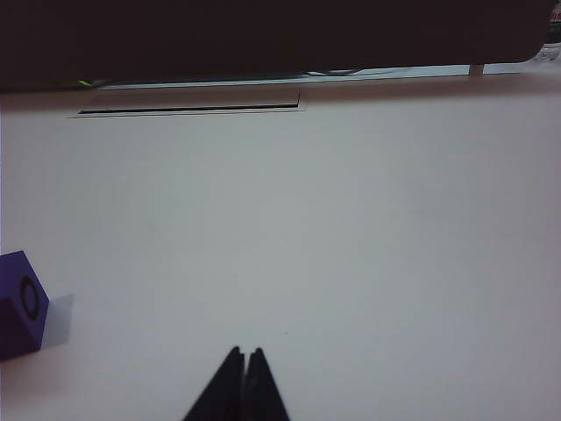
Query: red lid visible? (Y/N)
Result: N
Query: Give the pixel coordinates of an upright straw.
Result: I can't answer that: there isn't an upright straw in the photo.
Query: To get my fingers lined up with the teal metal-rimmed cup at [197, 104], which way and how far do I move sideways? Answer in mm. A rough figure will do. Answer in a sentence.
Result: I don't see the teal metal-rimmed cup anywhere in the frame.
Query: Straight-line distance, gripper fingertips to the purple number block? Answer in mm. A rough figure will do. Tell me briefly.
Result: Around 226 mm to the purple number block.
